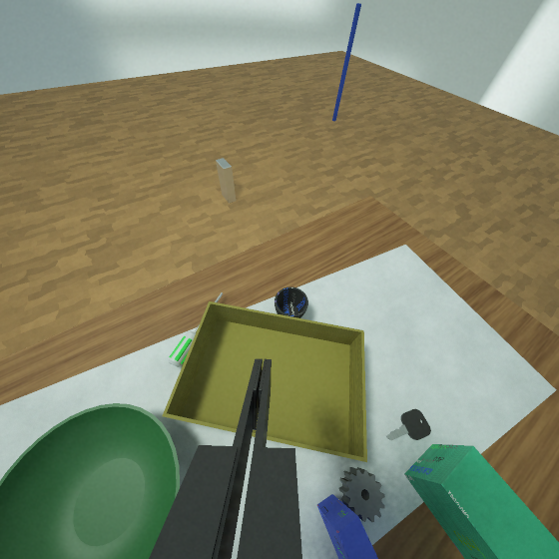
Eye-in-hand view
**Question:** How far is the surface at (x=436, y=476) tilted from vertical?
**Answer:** 0 degrees

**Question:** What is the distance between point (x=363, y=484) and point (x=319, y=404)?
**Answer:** 7.8 cm

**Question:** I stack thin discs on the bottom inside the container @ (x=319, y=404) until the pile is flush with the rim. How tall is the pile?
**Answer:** 4.7 cm

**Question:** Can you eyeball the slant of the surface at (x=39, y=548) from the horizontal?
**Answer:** 41 degrees

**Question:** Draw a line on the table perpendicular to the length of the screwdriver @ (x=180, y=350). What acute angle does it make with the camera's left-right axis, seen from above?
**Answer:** 20 degrees

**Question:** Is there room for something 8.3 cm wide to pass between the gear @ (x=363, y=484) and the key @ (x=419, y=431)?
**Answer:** nope

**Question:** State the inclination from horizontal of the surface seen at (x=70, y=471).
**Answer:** 36 degrees

